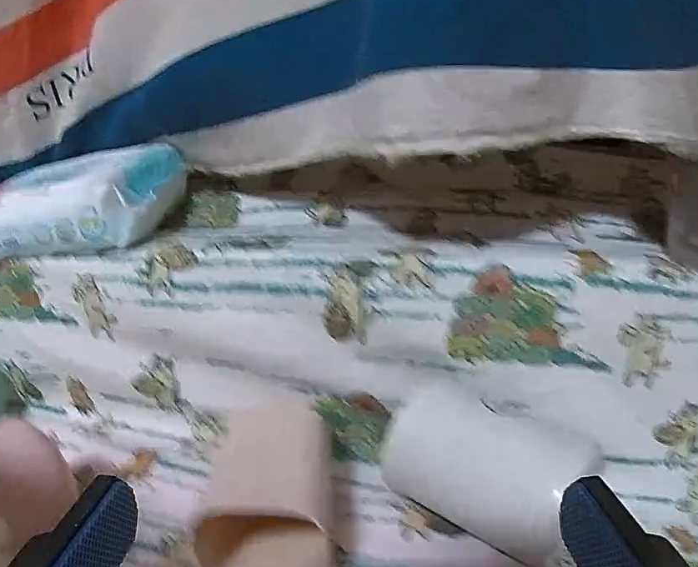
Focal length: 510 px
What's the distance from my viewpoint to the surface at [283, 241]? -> about 0.360 meters
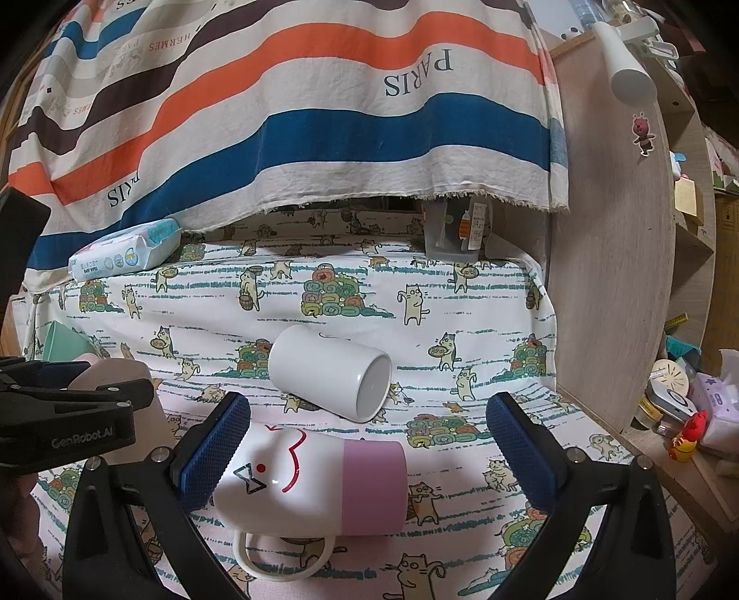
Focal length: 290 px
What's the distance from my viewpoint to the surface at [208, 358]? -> about 0.346 meters
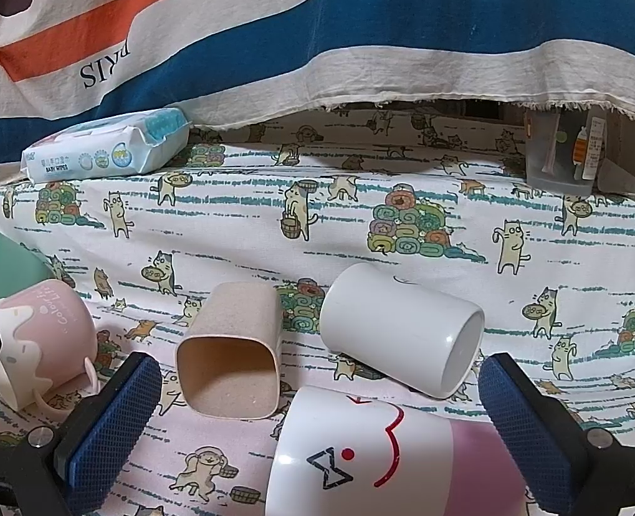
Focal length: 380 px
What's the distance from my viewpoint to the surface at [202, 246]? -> about 0.368 meters
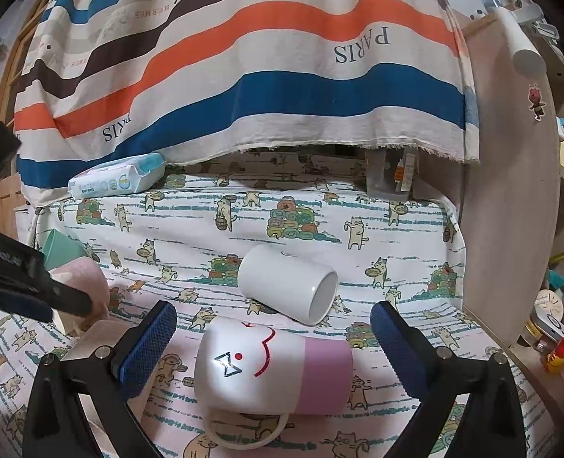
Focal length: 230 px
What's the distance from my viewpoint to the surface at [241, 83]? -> about 0.280 meters
